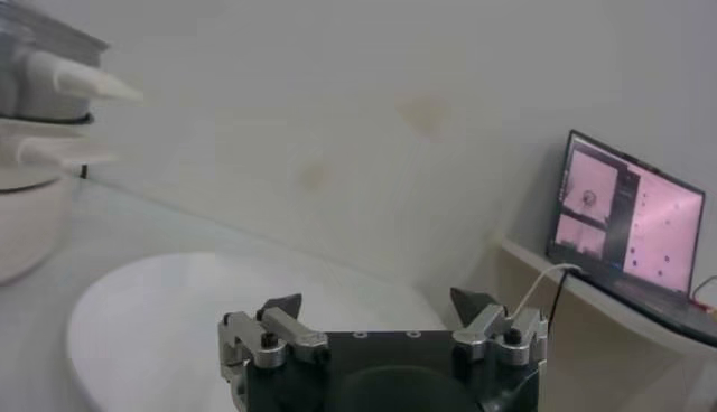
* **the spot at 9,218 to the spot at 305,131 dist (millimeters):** 451
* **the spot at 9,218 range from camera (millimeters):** 283
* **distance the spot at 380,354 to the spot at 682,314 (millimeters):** 595
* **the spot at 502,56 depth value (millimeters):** 706
